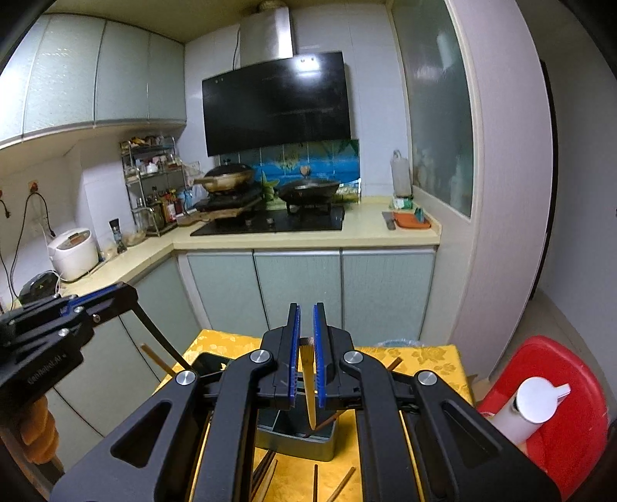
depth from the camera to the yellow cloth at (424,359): 44.1 cm
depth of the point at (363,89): 109.2 cm
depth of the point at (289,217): 117.9 cm
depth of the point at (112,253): 92.1 cm
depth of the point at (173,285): 105.5 cm
